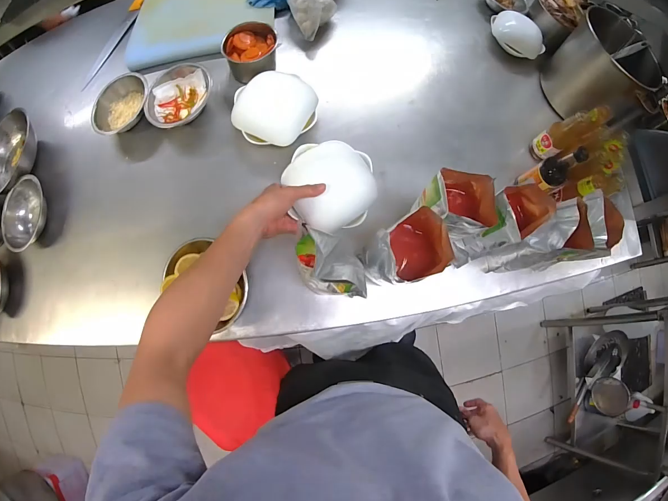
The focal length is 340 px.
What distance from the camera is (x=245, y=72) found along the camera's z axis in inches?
25.23

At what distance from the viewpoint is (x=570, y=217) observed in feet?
1.471

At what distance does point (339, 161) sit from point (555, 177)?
419 millimetres

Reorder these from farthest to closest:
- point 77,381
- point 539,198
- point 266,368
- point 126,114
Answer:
point 77,381 > point 266,368 > point 126,114 > point 539,198

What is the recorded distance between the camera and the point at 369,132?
26.51 inches

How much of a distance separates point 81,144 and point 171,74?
29.4cm

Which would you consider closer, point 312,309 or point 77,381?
point 312,309

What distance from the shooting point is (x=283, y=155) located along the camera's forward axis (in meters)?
0.628

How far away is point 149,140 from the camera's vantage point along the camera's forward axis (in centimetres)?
63.7

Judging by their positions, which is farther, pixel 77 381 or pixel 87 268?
pixel 77 381

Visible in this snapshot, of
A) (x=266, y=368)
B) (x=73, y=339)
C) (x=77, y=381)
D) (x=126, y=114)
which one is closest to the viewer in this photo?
(x=73, y=339)

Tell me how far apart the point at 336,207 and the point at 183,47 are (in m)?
0.540

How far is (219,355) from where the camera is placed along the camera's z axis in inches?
36.38

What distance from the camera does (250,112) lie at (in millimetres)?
596

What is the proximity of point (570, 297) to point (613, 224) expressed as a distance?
1.362m

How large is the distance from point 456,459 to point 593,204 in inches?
18.64

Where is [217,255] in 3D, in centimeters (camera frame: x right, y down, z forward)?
(-15.3, 0.7, 43.2)

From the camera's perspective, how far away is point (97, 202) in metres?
0.604

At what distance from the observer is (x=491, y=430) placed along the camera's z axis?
0.533 metres

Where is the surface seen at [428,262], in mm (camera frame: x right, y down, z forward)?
(133, 18, 471)

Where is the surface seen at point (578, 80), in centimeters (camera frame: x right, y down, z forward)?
(58.5, -41.2, 60.1)

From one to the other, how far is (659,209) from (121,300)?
1.426 metres

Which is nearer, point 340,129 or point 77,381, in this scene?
point 340,129
